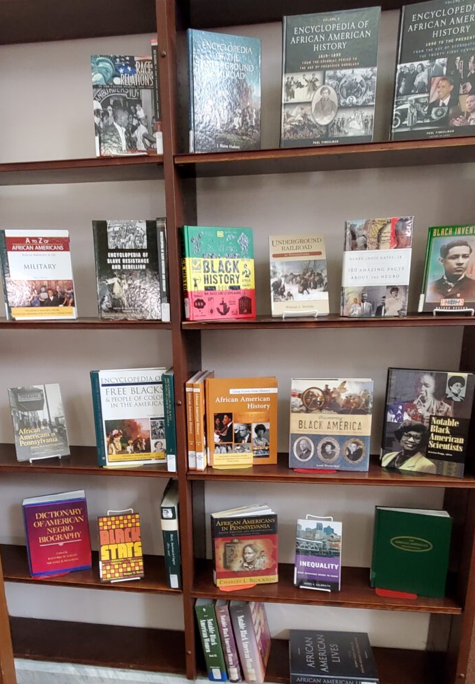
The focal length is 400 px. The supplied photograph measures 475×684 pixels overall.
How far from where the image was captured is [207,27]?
52.2 inches

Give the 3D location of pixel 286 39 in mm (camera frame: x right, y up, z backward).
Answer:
(133, 823, -1088)

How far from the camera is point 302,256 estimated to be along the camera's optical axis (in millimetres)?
1244

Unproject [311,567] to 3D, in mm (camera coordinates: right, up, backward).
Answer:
(256, -782, -1371)

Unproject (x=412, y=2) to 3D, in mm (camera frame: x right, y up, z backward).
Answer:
(526, 1022, -1201)

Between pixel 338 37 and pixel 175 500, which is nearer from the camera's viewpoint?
pixel 338 37

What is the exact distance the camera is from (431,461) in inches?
49.2

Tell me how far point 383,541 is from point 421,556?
0.12 meters

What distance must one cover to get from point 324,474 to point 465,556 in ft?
1.70

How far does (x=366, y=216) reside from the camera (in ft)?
4.50

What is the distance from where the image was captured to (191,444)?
1.28 m

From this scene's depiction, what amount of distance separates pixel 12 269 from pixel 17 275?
0.08ft

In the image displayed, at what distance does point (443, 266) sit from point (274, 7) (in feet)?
3.12

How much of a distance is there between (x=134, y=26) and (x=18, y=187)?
692mm

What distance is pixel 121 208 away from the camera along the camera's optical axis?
4.79 ft

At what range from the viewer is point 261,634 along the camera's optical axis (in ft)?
4.84

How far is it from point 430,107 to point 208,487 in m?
1.45

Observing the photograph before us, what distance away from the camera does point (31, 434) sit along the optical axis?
4.61 feet

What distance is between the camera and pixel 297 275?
1.24m

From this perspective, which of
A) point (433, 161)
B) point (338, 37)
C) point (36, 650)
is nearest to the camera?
point (338, 37)

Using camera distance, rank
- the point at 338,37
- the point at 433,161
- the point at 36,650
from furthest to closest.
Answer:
the point at 36,650
the point at 433,161
the point at 338,37

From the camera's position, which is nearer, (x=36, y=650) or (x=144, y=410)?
(x=144, y=410)

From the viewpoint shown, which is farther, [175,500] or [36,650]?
[36,650]
